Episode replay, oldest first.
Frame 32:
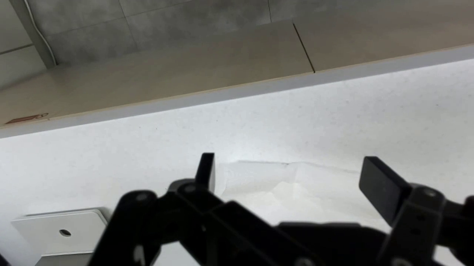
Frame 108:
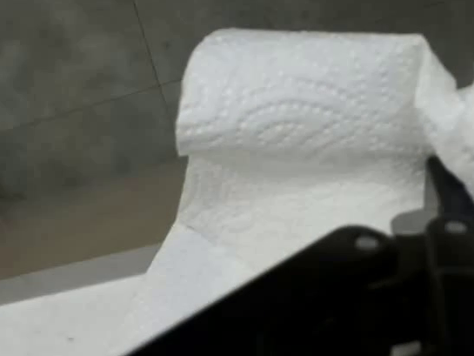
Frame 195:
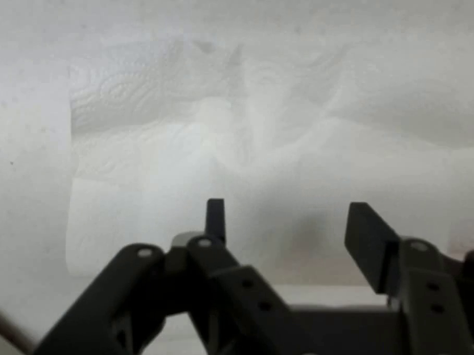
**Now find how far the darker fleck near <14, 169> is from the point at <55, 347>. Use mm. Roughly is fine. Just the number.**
209

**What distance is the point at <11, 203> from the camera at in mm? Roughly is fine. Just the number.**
265

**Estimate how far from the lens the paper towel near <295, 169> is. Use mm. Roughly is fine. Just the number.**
250

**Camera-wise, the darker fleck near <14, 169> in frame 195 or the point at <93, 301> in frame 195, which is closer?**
point at <93, 301> in frame 195

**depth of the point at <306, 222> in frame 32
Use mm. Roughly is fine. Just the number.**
434

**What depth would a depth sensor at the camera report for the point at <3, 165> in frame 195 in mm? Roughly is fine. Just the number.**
249

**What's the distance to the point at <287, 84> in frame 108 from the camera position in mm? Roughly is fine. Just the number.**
163

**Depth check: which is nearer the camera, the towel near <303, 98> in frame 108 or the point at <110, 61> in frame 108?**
towel near <303, 98> in frame 108

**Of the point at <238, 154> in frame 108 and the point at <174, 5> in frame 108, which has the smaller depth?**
point at <238, 154> in frame 108

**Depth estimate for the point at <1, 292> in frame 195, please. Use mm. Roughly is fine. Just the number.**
311

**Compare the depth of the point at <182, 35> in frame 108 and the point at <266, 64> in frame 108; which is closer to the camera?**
point at <266, 64> in frame 108

